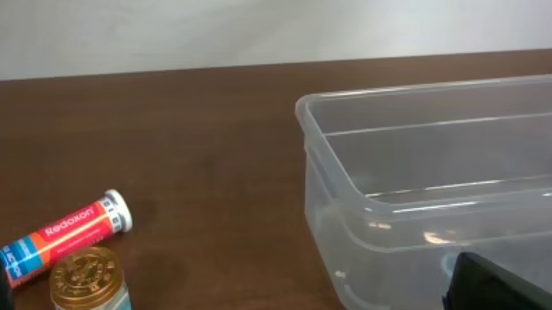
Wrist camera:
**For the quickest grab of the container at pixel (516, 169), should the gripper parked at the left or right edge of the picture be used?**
right

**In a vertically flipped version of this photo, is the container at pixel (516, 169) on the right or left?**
right

